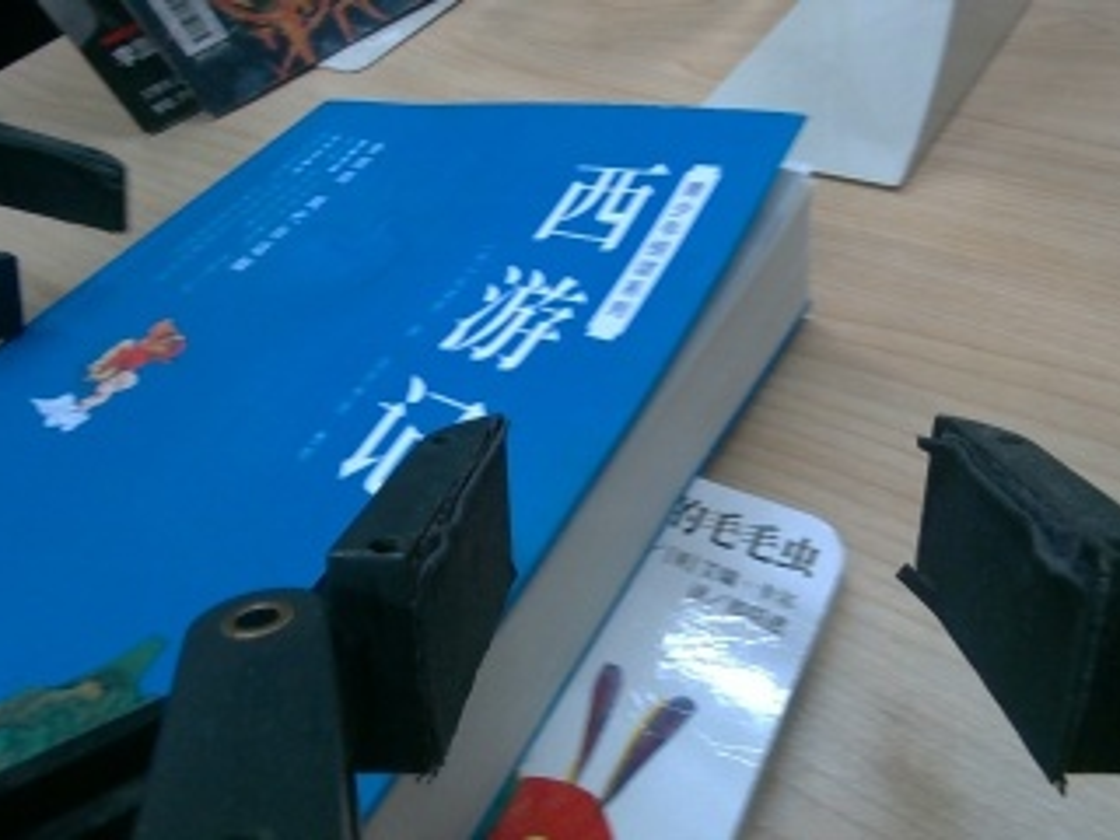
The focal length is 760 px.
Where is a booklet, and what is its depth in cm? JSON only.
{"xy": [701, 659], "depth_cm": 13.9}
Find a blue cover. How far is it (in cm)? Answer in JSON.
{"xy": [334, 351], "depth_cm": 15.8}
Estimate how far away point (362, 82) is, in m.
0.346
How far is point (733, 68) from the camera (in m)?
0.287
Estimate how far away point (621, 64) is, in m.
0.306
